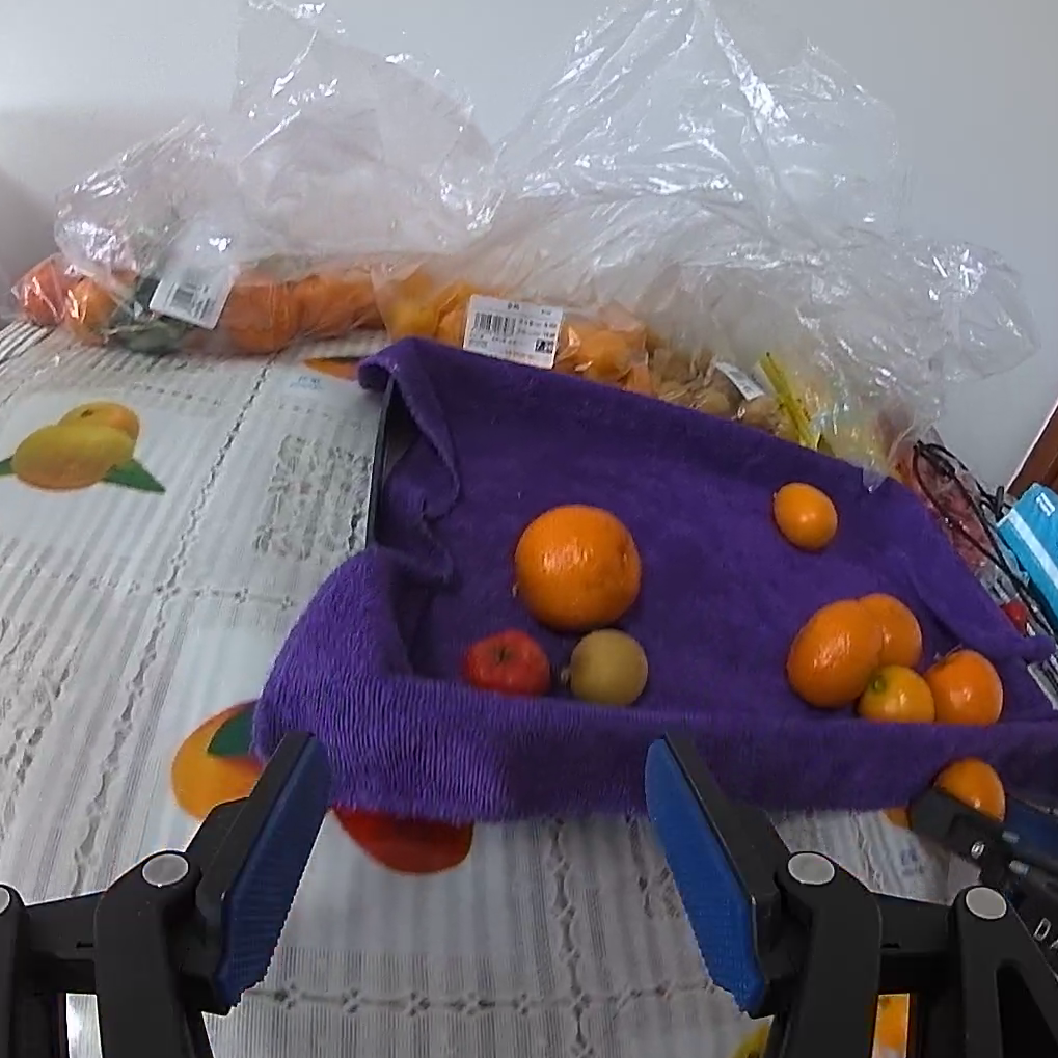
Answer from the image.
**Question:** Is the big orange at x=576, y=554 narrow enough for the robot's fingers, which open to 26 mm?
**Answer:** No.

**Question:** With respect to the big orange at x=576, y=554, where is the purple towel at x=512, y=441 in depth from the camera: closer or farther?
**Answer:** Farther.

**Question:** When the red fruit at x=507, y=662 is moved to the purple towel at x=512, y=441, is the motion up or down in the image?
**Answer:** Up.

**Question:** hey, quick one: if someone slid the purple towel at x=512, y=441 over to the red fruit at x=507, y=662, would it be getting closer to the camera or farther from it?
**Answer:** Closer.

